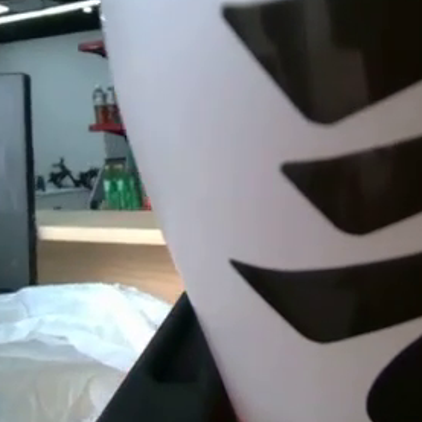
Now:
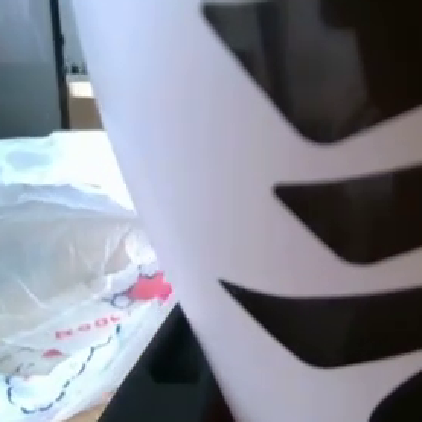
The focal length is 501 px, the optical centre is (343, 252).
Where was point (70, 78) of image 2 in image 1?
[41, 224]
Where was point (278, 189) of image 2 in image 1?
moved
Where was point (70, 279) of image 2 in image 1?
out of view
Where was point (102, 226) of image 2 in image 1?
[67, 375]
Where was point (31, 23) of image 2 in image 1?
[5, 175]
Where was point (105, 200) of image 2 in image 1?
[71, 350]
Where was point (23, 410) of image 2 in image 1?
out of view
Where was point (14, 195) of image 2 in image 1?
out of view
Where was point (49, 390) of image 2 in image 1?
out of view
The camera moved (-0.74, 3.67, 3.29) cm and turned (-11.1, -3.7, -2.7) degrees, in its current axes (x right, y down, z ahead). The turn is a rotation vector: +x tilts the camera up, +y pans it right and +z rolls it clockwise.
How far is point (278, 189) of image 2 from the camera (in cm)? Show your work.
Match in image 1: it moved, so can't triangulate
Depth by eye ≈ 4.7 cm
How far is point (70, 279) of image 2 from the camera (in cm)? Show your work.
Match in image 1: out of view, so can't triangulate
Depth by eye ≈ 48.8 cm
